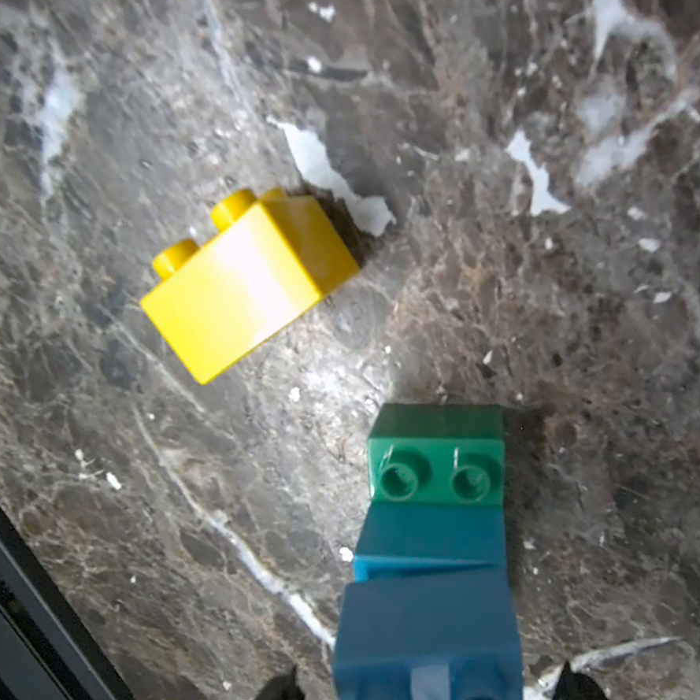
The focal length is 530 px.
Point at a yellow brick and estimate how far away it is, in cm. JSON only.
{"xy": [238, 286], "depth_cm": 9.9}
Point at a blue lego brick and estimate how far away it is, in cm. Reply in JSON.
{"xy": [427, 640], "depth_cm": 8.7}
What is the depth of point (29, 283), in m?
0.138
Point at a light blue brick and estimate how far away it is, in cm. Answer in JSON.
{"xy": [417, 538], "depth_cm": 11.1}
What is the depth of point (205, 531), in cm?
15.9
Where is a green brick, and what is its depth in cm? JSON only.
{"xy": [433, 446], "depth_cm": 11.8}
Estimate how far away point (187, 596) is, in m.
0.169
